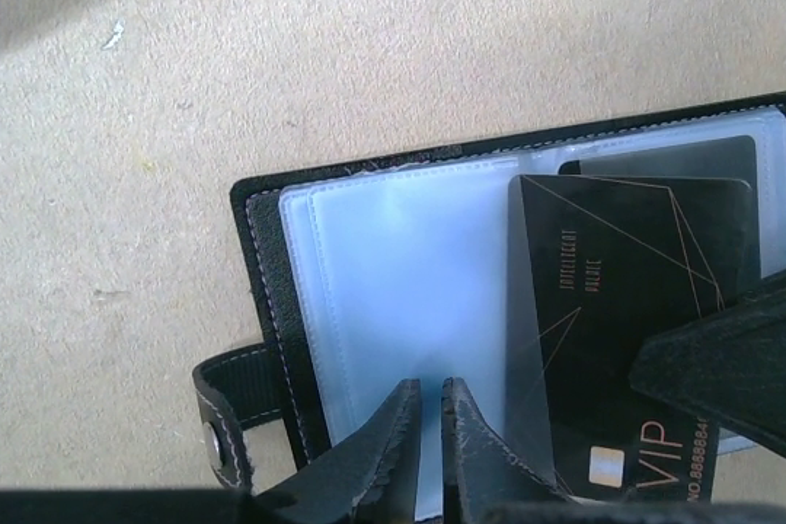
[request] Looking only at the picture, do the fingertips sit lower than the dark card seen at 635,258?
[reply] Yes.
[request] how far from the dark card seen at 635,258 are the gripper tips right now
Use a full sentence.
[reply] The gap from the gripper tips to the dark card seen at 635,258 is around 6.1 cm.
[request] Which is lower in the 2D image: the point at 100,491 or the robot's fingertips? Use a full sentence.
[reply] The point at 100,491 is lower in the 2D image.
